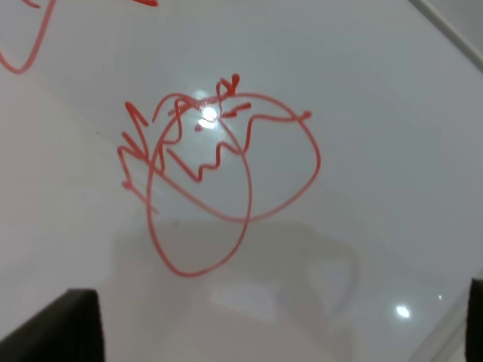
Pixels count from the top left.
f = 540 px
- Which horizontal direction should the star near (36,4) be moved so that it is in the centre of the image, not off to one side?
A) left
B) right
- B) right
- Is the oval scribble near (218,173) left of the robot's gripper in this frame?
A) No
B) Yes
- B) Yes
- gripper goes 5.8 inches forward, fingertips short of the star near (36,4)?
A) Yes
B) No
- A) Yes
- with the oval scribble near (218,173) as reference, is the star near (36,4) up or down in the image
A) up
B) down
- A) up
